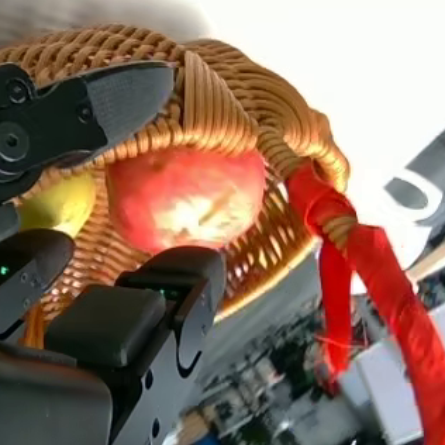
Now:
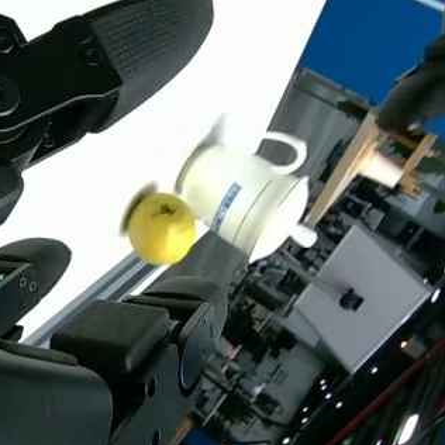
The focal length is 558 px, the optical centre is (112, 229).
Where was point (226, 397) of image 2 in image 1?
[250, 420]
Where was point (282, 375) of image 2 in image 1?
[313, 421]
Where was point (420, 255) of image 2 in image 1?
out of view
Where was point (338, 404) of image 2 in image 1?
out of view
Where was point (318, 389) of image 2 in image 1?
out of view
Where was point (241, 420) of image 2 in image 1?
out of view
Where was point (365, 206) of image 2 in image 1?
out of view
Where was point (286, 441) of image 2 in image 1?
out of view
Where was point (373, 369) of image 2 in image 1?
out of view
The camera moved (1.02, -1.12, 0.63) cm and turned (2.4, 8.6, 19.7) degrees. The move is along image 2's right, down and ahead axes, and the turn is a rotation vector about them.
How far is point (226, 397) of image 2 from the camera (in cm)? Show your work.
Match in image 1: (250, 420)
Lens distortion: small
With the camera's turn undone = (250, 420) rotated by (-2.4, -8.6, -19.7) degrees = (225, 396)
Shift in x = 225 - 226 = -1 px, too small to triangulate
Depth ≈ 504.4 cm
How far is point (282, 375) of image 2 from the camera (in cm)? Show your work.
Match in image 1: (313, 421)
Lens distortion: small
With the camera's turn undone = (313, 421) rotated by (-2.4, -8.6, -19.7) degrees = (280, 374)
Shift in x = 280 - 282 = -2 px, too small to triangulate
Depth ≈ 513.7 cm
